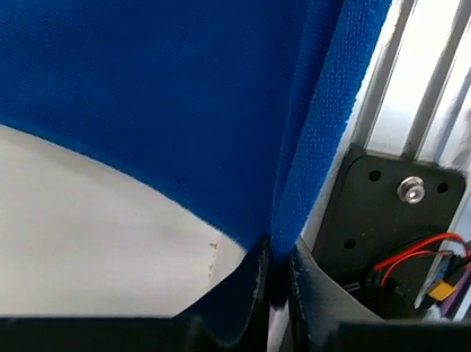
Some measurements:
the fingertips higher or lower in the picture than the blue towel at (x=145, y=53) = Lower.
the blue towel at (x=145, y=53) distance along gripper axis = 8.4 centimetres.
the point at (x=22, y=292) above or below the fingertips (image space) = Below.
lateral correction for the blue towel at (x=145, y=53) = Left 5.7 centimetres.
